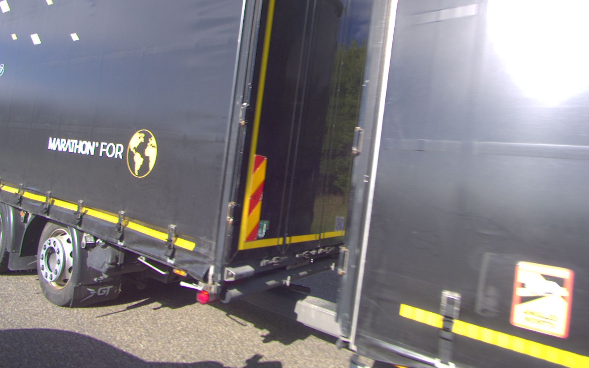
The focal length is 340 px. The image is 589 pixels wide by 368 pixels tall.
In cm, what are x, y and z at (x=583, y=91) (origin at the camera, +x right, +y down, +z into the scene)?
(108, -33, 124)

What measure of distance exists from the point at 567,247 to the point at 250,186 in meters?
1.58

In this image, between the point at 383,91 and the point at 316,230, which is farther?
the point at 316,230

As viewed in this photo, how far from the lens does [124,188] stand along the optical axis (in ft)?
8.87

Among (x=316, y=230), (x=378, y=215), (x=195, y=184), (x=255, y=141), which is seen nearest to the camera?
(x=378, y=215)

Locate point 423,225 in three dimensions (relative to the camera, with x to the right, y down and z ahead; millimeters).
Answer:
(565, 176, 1466)

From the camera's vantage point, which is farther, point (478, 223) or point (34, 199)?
point (34, 199)

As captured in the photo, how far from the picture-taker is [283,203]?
2.38 m

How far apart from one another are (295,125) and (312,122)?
0.14 metres

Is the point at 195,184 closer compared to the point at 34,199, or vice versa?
the point at 195,184

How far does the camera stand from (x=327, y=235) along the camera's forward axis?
3.28 metres

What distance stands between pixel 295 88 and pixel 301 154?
433 mm

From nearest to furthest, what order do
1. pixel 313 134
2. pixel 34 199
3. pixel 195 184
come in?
pixel 195 184, pixel 313 134, pixel 34 199

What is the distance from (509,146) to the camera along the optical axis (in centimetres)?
129

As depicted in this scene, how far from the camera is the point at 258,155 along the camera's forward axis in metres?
2.16

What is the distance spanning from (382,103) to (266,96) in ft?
2.67

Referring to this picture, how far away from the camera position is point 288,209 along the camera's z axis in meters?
2.35

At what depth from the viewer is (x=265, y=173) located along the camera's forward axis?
2293 mm

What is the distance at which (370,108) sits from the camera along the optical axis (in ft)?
5.39

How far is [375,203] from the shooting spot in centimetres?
153

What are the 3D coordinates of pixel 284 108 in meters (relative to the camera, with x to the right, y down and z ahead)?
(-0.07, -0.48, 2.26)

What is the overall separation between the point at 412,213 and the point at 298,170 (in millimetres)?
1227

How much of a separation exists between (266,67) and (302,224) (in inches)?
45.4
